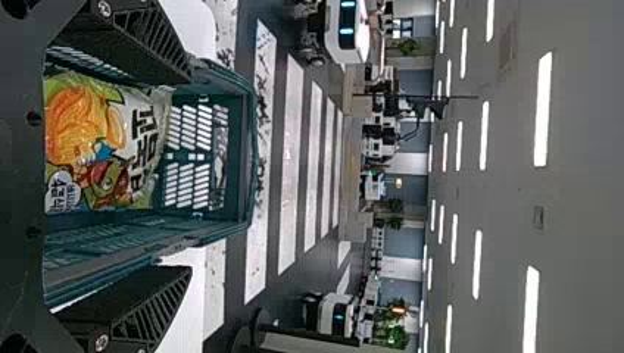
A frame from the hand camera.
Query: Looking at this photo, is the point at [473, 112] farther from the camera than the snack bag at [103, 138]? (Y/N)
Result: Y
Query: Of the two, the point at [259, 133] and the point at [445, 152], which one is farther back? Reply in plain English.
Result: I'd go with the point at [445, 152].
Query: From this vantage point, how far off is the point at [505, 16]? (Unit: feet) Reply in plain English.
Result: 16.4 ft or so.
